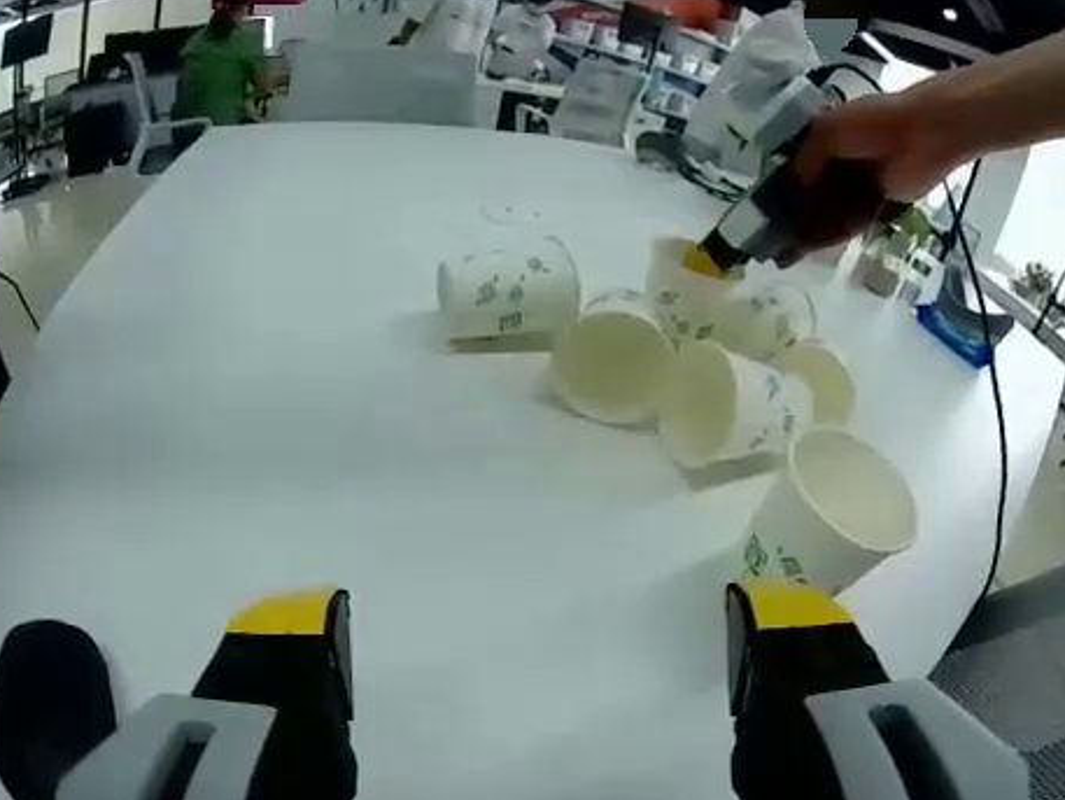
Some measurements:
Query: How wide is the white paper cup at (520, 288), so I know how far to open the claw?
[A] 5.9 centimeters
[B] 3.9 centimeters
Result: [A] 5.9 centimeters
Query: longest dimension the white paper cup at (520, 288)
[A] 4.5 centimeters
[B] 13.5 centimeters
[C] 6.5 centimeters
[D] 9.4 centimeters
Result: [D] 9.4 centimeters
Query: The white paper cup at (520, 288) is how far from the camera?
[A] 63.2 centimeters
[B] 32.0 centimeters
Result: [B] 32.0 centimeters
